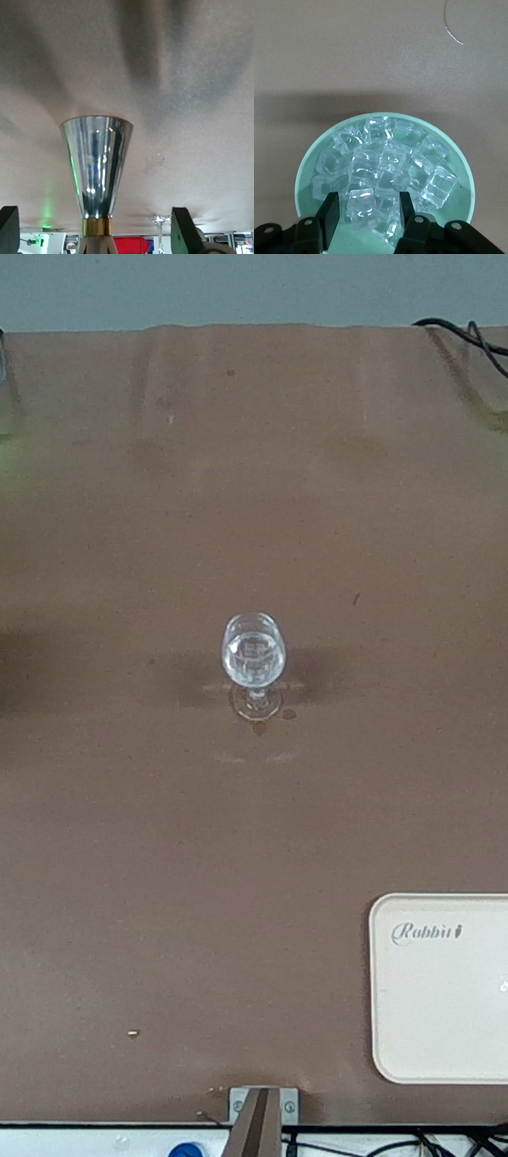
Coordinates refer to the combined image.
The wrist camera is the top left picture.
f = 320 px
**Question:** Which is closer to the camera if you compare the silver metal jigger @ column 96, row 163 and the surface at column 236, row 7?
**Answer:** the surface at column 236, row 7

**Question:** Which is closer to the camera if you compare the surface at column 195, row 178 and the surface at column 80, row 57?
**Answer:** the surface at column 80, row 57

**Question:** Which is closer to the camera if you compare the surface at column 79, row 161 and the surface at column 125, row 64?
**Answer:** the surface at column 125, row 64

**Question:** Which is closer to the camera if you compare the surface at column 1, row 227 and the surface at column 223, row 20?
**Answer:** the surface at column 223, row 20

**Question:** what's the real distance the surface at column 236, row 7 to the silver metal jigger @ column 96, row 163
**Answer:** 10.4 centimetres

